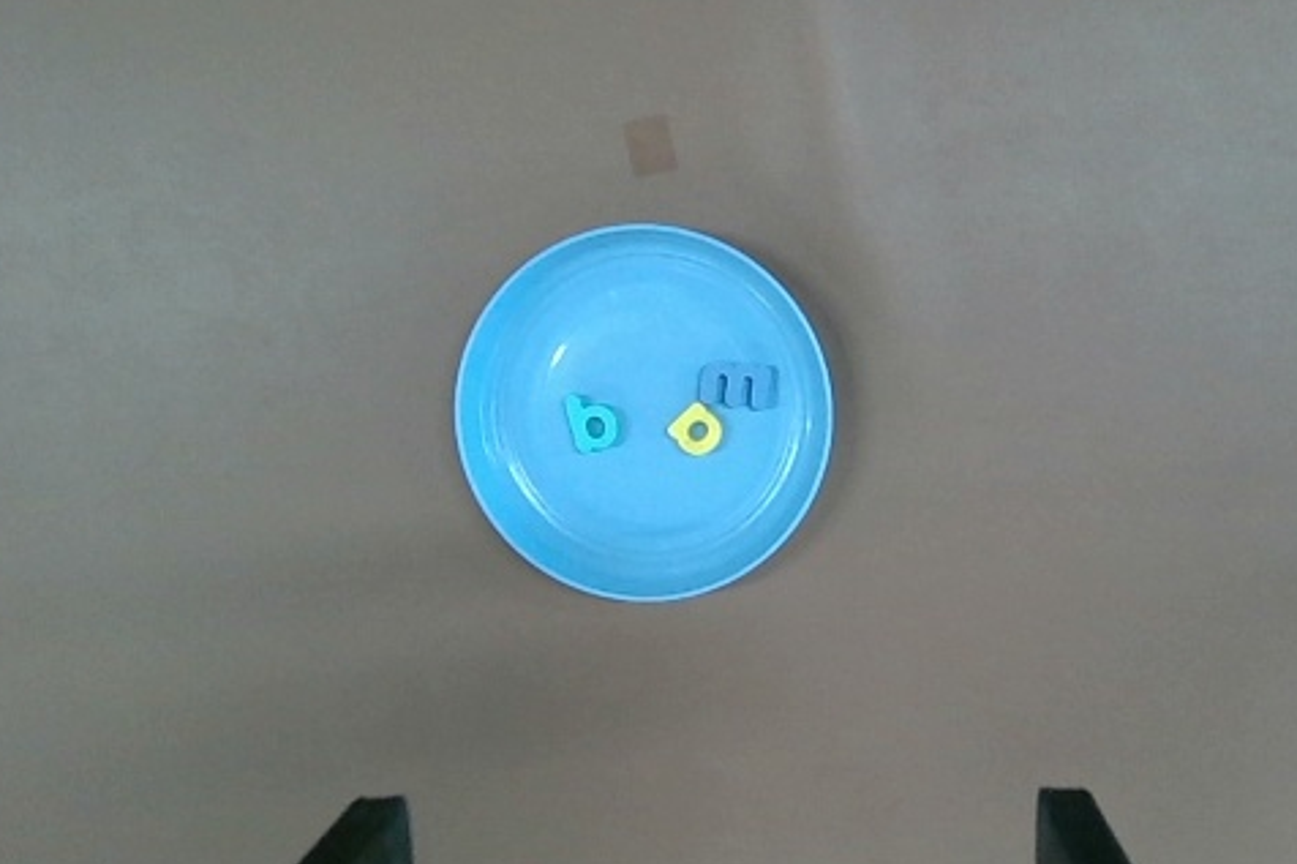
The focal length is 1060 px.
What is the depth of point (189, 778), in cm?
59.8
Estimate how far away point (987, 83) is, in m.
0.558
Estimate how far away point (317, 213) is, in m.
0.568
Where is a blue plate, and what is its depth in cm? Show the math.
Position in the image: (633, 325)
Edges: (456, 414), (832, 414)
Span in pixels = 832 - 456 = 376 px
Real span ≈ 19.8 cm
Distance = focal length · real span / span in pixels = 1060 · 19.8 / 376 = 55.8 cm
